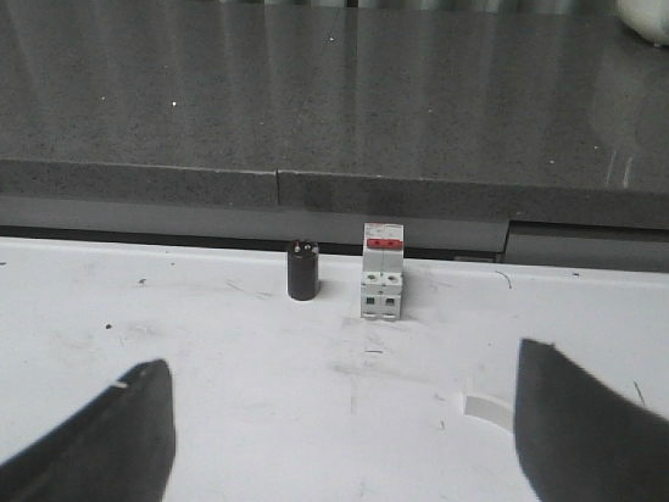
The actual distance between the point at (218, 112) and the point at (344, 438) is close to 399 millimetres.
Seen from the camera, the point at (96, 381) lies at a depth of 476 millimetres.
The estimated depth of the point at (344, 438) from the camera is 436 millimetres.
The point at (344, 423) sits 447 millimetres from the camera.
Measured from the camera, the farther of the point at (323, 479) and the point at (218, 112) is the point at (218, 112).
